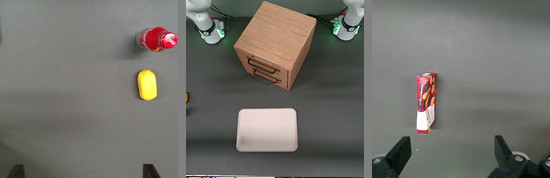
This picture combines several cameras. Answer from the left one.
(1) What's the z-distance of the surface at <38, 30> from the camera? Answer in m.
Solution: Relative to the camera, the surface at <38, 30> sits at a depth of 0.519 metres.
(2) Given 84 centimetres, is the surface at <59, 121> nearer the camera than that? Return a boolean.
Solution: true
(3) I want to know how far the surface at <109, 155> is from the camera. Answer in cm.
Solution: The distance from the camera to the surface at <109, 155> is 60.0 centimetres.
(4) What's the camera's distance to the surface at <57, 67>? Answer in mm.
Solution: From where the picture was taken, the surface at <57, 67> is about 540 millimetres away.
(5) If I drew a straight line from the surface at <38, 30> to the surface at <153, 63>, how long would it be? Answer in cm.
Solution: Taking depth into account, the surface at <38, 30> and the surface at <153, 63> are 31.0 centimetres apart.
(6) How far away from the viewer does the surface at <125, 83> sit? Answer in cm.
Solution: The camera sees the surface at <125, 83> at a depth of 54.4 centimetres.
